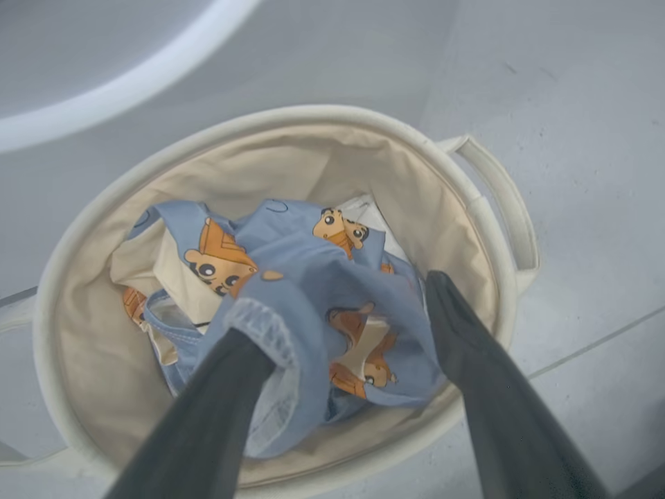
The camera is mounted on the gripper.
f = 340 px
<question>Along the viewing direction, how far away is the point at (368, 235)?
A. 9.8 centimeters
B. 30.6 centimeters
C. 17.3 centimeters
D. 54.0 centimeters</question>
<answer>B</answer>
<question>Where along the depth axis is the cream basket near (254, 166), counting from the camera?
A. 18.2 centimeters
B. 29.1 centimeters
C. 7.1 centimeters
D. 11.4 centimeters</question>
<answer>B</answer>
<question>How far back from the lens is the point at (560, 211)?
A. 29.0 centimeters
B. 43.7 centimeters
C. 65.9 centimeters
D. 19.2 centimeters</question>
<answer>B</answer>
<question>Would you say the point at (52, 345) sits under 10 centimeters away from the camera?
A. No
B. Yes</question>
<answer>A</answer>
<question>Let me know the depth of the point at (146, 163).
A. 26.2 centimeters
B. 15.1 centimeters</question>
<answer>A</answer>
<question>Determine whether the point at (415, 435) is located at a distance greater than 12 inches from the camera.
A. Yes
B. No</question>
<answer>B</answer>
